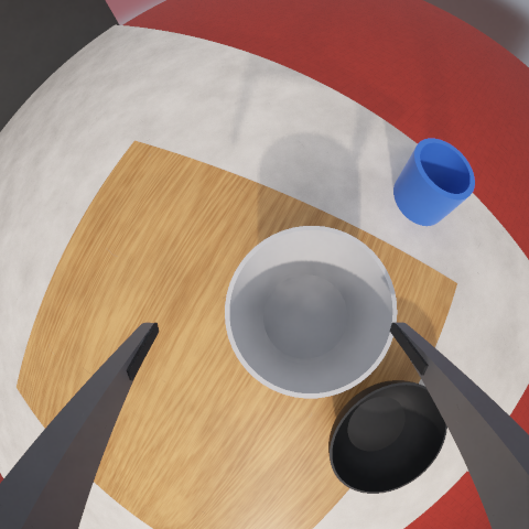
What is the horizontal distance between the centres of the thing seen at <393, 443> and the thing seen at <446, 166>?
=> around 202 millimetres
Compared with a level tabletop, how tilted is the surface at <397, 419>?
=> around 0 degrees
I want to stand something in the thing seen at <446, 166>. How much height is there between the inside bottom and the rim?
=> around 48 millimetres
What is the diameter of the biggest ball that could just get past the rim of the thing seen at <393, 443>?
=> around 84 millimetres
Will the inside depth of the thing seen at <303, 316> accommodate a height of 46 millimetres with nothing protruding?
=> yes
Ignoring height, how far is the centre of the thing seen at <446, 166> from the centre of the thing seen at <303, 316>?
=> around 154 millimetres
